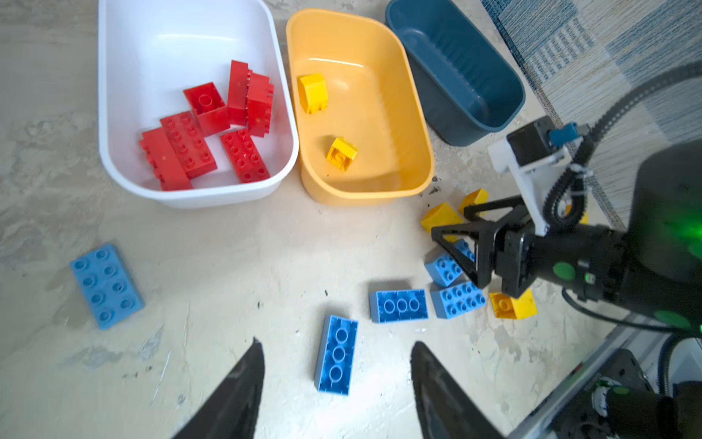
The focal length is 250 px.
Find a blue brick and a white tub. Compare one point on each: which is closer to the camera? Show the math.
Blue brick: at (110, 295), depth ≈ 21.7 cm
White tub: at (169, 44), depth ≈ 30.6 cm
Comparison: 21.7 < 30.6
Closer to the camera: blue brick
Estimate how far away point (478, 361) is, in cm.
31.0
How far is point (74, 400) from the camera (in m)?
0.199
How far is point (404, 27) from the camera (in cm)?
44.2
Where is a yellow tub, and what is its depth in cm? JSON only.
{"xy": [342, 46], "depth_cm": 36.0}
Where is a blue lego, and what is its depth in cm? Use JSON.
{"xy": [400, 305], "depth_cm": 28.4}
